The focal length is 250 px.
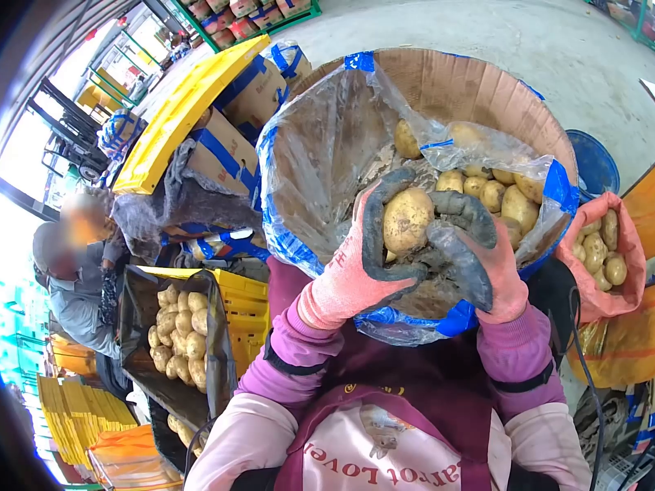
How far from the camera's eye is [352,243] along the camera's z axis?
230 mm

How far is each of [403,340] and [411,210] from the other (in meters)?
0.148

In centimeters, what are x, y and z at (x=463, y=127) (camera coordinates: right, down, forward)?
(25.3, -23.2, 39.4)

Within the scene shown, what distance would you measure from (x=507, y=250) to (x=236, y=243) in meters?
0.750

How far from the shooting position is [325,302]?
24.0cm

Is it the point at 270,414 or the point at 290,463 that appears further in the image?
the point at 270,414

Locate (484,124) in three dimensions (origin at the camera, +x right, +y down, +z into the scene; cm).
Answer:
(30.6, -25.0, 39.0)

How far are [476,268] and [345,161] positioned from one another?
0.382 m

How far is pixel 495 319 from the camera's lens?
0.202 meters

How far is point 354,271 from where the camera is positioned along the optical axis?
0.225 meters

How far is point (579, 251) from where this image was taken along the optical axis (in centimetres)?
34.7

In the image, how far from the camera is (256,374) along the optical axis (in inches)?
11.58

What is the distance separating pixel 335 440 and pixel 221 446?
126mm

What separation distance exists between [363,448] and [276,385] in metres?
0.136

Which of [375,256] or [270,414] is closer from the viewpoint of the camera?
[375,256]

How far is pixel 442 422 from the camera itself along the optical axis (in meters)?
0.197

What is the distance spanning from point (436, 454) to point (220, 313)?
447 millimetres

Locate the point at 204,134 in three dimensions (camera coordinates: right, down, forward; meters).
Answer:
(-0.318, -0.275, 0.538)

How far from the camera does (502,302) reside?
0.625 ft

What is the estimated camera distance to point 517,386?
0.206 meters
